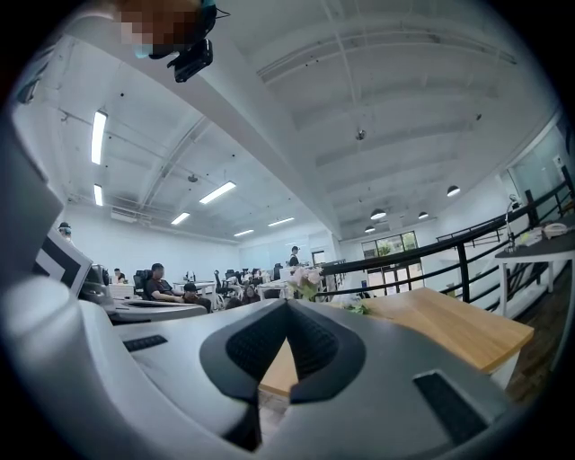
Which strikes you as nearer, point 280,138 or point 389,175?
point 280,138

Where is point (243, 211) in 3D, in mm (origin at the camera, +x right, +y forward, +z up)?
(-1988, 5802, 767)

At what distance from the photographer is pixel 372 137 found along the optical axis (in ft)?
8.635

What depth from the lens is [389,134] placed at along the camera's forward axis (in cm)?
250.8

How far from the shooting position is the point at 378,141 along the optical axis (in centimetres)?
275.1

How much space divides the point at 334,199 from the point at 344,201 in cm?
55.2

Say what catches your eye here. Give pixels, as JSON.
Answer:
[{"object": "pink flowers", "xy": [305, 278]}]

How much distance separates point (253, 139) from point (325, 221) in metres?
3.149

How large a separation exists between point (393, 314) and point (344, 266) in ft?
2.001

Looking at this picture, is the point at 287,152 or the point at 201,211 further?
the point at 201,211

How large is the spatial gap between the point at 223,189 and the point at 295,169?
5.725 ft

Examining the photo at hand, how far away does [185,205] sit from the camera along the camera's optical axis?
14.451 ft

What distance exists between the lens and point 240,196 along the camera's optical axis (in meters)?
4.608

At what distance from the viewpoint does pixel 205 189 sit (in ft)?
12.546

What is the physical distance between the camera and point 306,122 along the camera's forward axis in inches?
87.35

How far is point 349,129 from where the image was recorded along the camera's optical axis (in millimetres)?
2479

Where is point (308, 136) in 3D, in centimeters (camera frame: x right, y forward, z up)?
(45.0, 261.7, 203.3)

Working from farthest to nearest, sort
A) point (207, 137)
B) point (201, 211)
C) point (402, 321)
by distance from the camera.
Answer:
point (201, 211), point (207, 137), point (402, 321)
